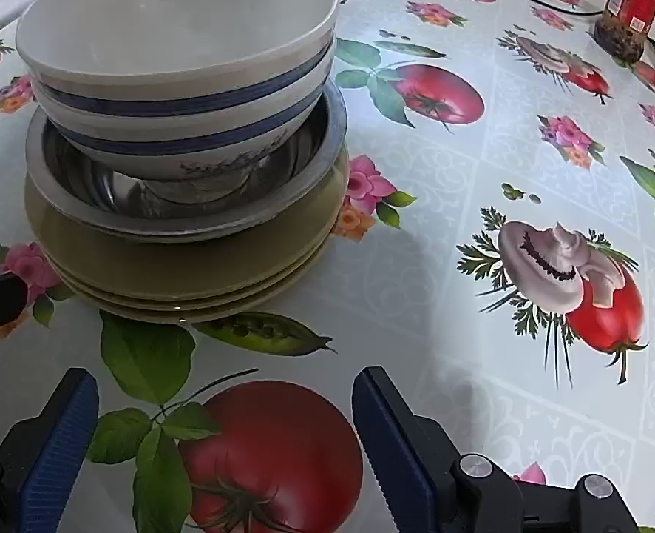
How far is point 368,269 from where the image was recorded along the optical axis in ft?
0.677

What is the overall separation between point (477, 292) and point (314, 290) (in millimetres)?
77

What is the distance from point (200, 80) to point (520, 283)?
177 mm

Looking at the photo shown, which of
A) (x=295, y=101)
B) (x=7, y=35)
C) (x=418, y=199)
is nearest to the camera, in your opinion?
(x=295, y=101)

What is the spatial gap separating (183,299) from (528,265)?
16.9cm

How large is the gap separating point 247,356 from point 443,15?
1.177 ft

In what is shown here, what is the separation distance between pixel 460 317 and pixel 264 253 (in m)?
0.094

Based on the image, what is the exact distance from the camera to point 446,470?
8.2cm

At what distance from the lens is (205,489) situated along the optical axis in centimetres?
14.7

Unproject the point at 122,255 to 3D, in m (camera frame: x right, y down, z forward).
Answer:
(-0.076, -0.004, 0.156)

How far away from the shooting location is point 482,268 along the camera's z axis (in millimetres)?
214

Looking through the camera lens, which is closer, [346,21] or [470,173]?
[470,173]

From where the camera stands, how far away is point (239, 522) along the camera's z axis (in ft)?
0.465

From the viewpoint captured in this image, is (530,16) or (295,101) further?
(530,16)

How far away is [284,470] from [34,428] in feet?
0.330

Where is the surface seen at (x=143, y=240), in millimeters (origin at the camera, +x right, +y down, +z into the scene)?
(-59, -8, 137)

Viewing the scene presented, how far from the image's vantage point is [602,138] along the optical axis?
0.970 ft

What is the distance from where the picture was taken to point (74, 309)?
17.7cm

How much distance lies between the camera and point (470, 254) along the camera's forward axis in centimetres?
21.8

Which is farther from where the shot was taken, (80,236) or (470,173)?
(470,173)

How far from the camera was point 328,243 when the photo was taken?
211 mm

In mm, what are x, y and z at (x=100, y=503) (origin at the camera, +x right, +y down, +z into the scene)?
(-79, 90, 136)

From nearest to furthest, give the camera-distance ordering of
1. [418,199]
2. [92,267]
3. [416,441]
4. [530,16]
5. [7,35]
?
1. [416,441]
2. [92,267]
3. [418,199]
4. [7,35]
5. [530,16]
